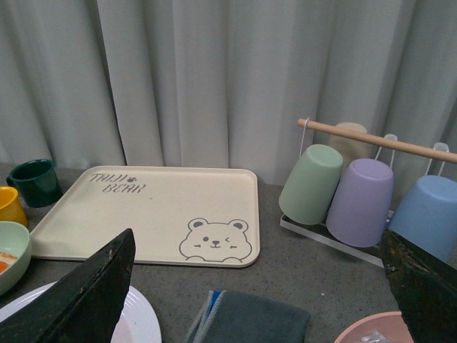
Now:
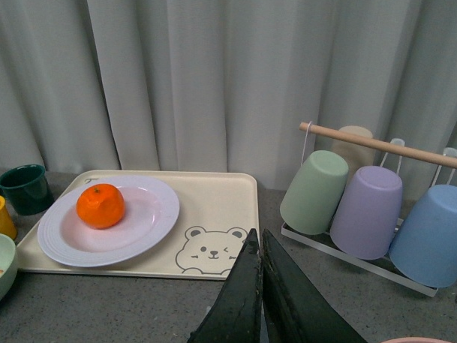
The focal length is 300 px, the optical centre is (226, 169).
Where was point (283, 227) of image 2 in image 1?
[282, 218]
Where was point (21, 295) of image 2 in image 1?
[34, 279]
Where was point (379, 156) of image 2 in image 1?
[374, 151]
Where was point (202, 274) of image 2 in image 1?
[204, 261]
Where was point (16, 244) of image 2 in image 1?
[29, 232]
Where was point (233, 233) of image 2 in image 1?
[234, 225]
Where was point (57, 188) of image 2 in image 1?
[65, 183]
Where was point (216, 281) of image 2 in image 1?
[218, 268]
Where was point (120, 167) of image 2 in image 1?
[125, 163]
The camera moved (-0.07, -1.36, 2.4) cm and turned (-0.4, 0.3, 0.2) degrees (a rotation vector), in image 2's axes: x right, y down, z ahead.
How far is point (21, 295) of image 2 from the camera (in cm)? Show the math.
Same point in image 1: (34, 279)
Lens distortion: small
Without the rotation = (34, 279) rotated by (0.4, -0.3, -0.2) degrees = (33, 278)
Shift in y = 278 - 295 = -17 px
Pixels from centre = 278 - 169 = 109 px
Depth = (focal length * move down - pixels from centre * move ahead) / shift = (300 * (-1.36) - 109 * 2.4) / (-17) = (-408 - 261.6) / (-17) = -669.6 / (-17) = 39.4 cm
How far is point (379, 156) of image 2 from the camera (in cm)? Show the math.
Same point in image 1: (374, 151)
Lens distortion: small
Without the rotation = (374, 151) rotated by (0.4, -0.3, -0.2) degrees = (372, 148)
Shift in y = 148 - 156 = -8 px, too small to triangulate
Depth by eye: about 45.4 cm
